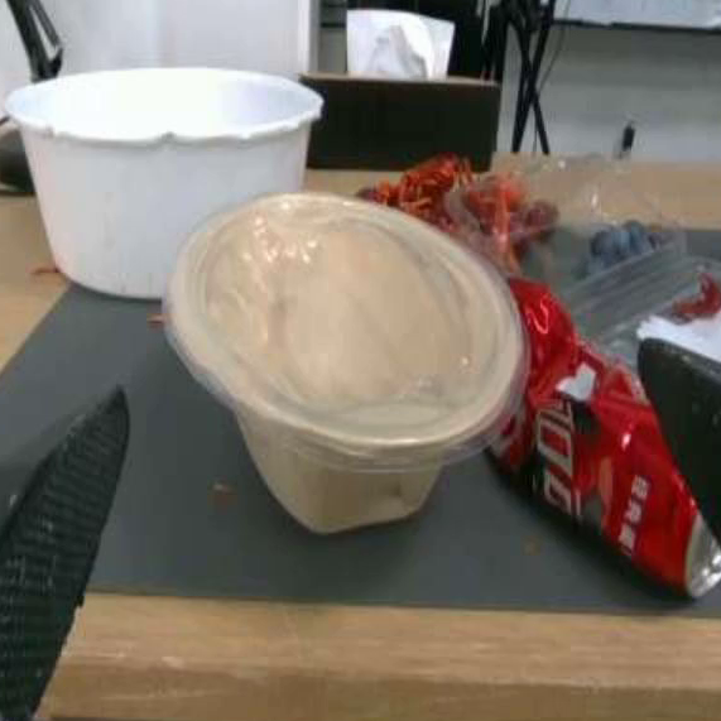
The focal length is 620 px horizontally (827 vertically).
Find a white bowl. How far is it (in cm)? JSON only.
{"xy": [145, 150], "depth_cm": 36.4}
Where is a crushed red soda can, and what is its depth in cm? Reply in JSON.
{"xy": [582, 447], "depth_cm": 24.3}
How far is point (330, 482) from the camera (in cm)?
23.4
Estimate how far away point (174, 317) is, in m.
0.235
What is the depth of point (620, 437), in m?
0.232
